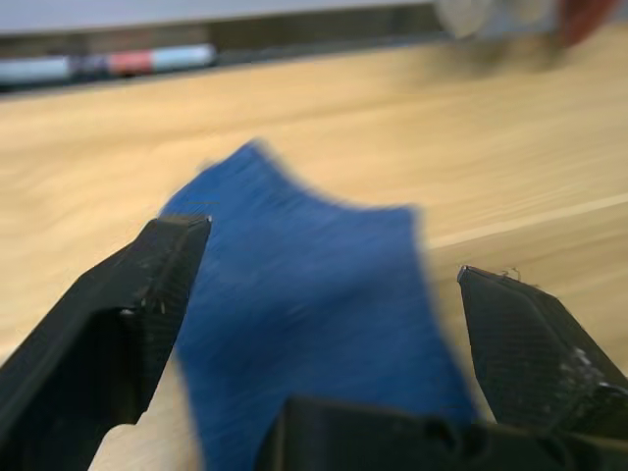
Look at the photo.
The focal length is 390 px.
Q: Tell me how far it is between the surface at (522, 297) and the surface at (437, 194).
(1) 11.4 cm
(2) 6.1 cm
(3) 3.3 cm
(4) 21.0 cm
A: (1) 11.4 cm
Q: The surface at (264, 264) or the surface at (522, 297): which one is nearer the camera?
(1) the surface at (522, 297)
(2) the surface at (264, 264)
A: (1) the surface at (522, 297)
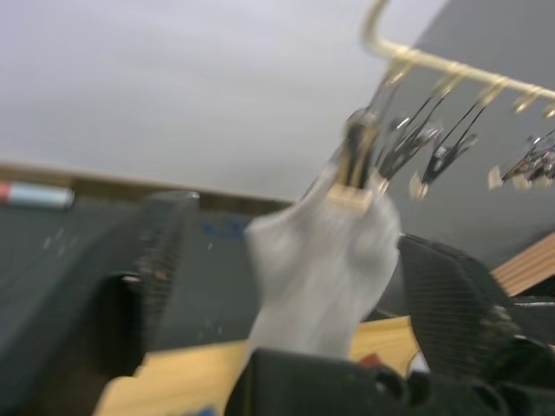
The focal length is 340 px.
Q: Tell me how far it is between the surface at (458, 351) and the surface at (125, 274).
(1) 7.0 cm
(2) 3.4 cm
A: (1) 7.0 cm
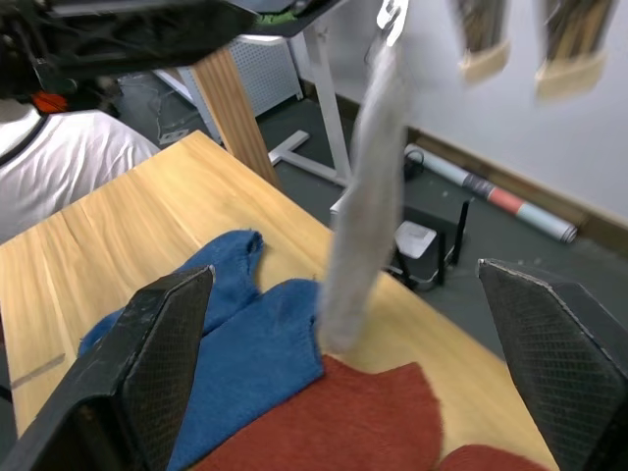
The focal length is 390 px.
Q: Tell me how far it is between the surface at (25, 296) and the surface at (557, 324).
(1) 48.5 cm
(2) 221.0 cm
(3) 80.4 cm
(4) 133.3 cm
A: (1) 48.5 cm
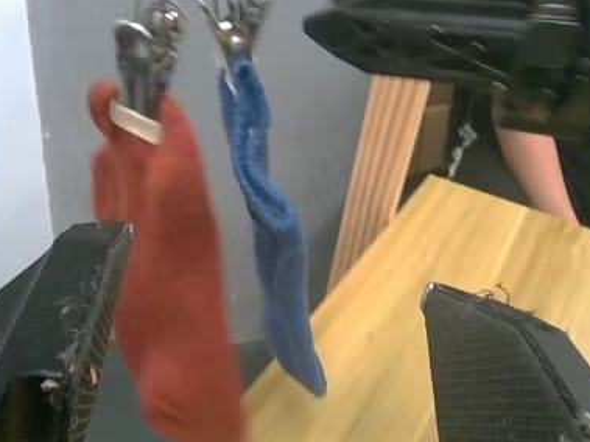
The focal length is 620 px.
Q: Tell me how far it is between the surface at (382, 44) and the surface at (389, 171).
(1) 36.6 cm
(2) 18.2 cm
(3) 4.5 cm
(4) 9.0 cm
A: (1) 36.6 cm
